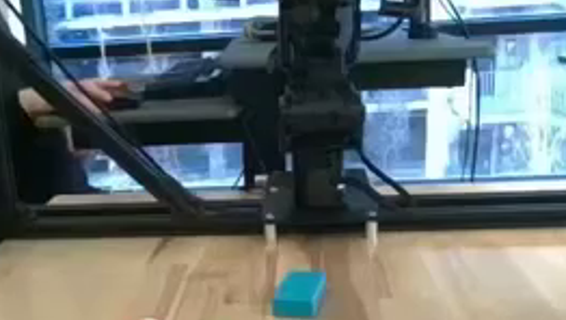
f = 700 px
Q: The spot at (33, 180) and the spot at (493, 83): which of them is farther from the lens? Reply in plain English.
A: The spot at (493, 83), I'd say.
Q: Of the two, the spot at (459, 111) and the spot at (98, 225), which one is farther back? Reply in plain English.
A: The spot at (459, 111), by depth.
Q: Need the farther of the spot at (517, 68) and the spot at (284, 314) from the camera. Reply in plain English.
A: I'd go with the spot at (517, 68).
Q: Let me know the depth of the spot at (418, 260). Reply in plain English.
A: 67.2 cm or so.
